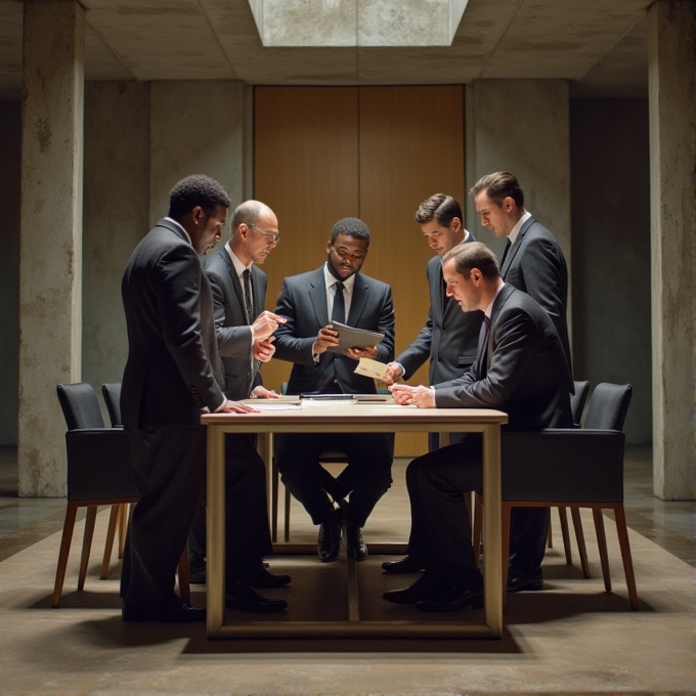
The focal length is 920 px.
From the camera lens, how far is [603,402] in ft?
12.8

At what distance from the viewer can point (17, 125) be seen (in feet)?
33.7

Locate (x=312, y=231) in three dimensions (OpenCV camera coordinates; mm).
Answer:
(-343, -1128, 8945)

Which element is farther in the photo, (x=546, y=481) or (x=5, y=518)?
(x=5, y=518)

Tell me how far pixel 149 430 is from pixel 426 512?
3.43 feet

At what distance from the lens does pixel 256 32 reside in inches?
289

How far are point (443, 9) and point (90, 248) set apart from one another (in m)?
4.16

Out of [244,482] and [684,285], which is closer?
[244,482]

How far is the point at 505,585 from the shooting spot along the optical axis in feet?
11.4

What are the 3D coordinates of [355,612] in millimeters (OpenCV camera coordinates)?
(27, 940, 3273)

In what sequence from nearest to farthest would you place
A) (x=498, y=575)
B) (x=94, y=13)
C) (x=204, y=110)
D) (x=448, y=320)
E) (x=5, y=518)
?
1. (x=498, y=575)
2. (x=448, y=320)
3. (x=5, y=518)
4. (x=94, y=13)
5. (x=204, y=110)

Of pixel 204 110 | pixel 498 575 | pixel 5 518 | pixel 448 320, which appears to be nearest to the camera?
pixel 498 575

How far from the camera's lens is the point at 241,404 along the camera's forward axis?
128 inches

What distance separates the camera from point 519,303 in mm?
3518

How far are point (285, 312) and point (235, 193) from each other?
423 centimetres

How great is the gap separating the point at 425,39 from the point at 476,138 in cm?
122

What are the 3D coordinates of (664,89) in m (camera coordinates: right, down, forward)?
(2.25, -1.84, 6.55)

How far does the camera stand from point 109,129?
30.4 ft

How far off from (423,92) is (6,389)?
5.55m

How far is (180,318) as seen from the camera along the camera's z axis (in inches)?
125

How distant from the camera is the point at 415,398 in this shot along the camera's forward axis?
136 inches

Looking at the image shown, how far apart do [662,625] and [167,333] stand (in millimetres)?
2041

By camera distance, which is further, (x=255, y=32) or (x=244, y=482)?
(x=255, y=32)
